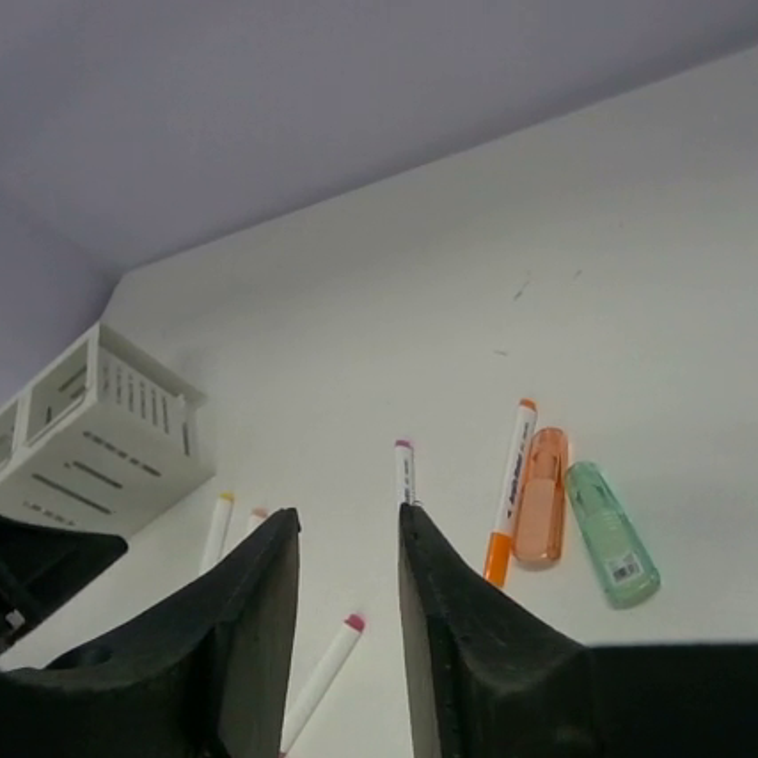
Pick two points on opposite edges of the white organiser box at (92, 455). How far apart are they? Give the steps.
Real size ≈ 15.6 cm
Edge pixels: (29, 384), (150, 519)
Size in the image = √((150 - 29)² + (519 - 384)²) = 181 px
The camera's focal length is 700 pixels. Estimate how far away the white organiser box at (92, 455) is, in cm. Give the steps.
Distance = focal length · real size / size in the image = 700 · 15.6 / 181 = 60.3 cm
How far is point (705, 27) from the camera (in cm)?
50.5
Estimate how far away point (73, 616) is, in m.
0.631
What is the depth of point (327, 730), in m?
0.415
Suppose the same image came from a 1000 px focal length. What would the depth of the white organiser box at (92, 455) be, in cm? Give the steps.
Distance = focal length · real size / size in the image = 1000 · 15.6 / 181 = 86.2 cm
